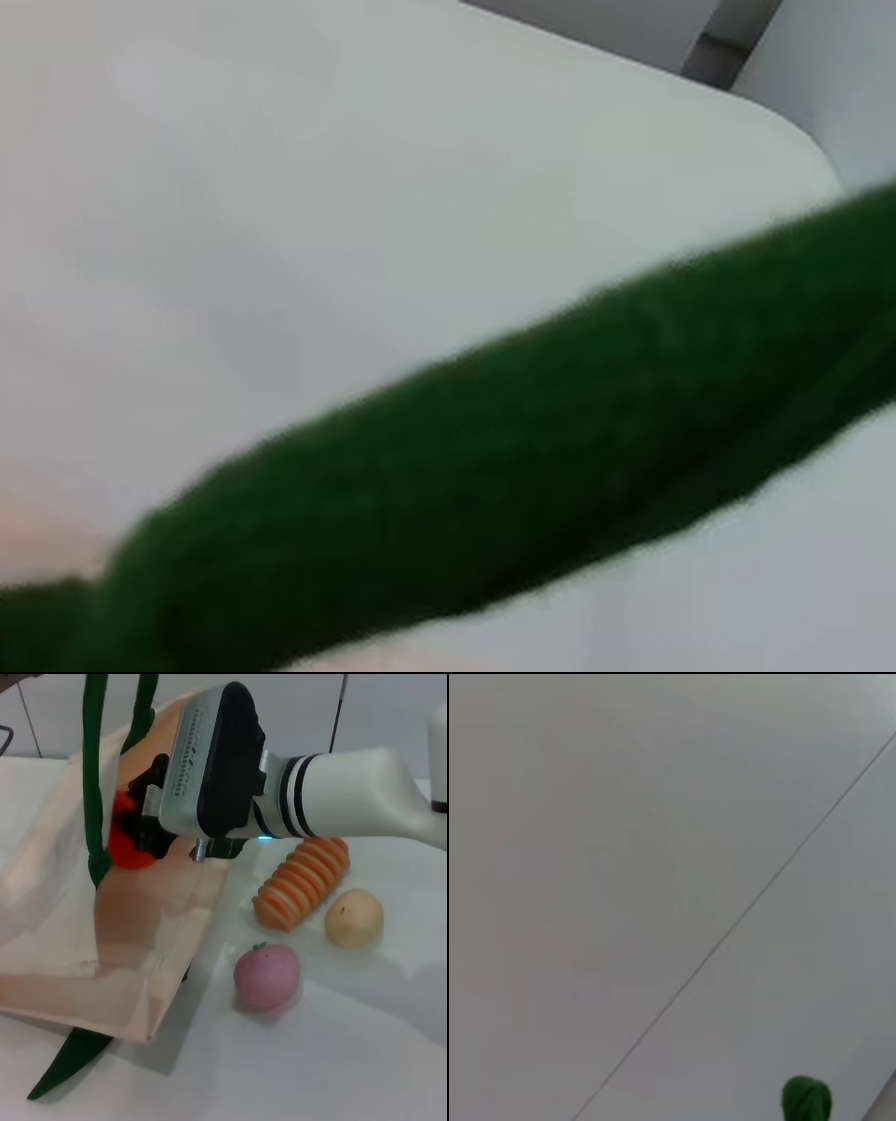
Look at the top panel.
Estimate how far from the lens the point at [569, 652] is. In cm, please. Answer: 41.2 cm.
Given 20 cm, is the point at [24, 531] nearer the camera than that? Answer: No.
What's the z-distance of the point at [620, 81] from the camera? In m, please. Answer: 0.664 m.
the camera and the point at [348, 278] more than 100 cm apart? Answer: No.
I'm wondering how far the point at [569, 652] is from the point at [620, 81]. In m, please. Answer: 0.305 m.
